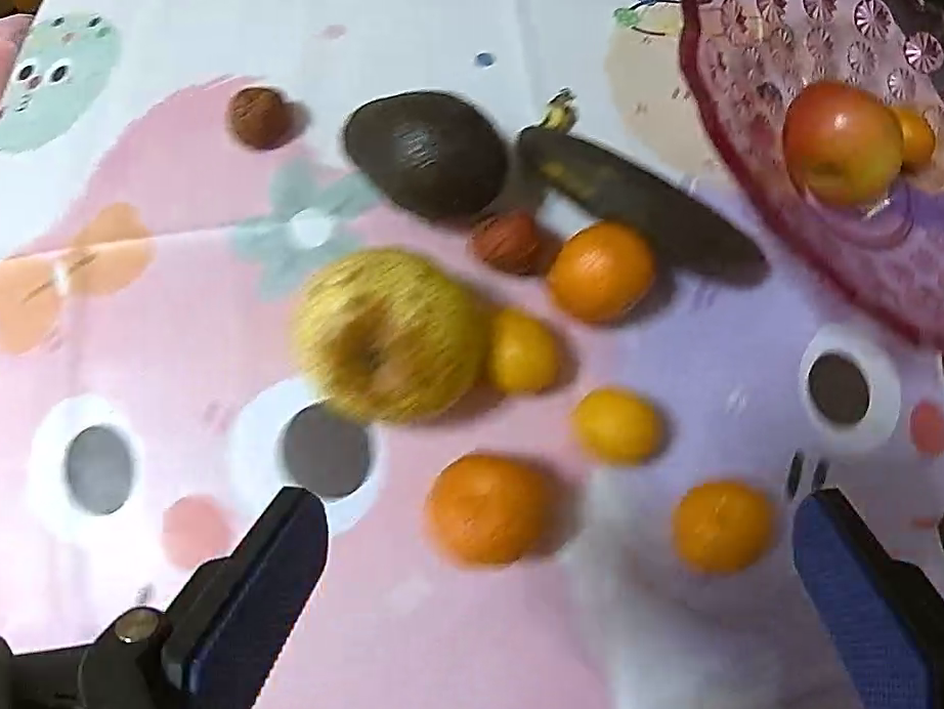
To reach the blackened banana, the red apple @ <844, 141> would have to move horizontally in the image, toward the left.
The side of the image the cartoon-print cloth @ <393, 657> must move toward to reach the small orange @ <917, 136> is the right.
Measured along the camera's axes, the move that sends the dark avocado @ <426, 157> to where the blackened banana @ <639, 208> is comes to 88mm to the right, 21mm down and 8mm forward.
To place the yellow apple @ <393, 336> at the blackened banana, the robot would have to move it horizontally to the right in the image.
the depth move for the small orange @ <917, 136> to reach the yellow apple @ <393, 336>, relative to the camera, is closer
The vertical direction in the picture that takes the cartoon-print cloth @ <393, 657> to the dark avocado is up.
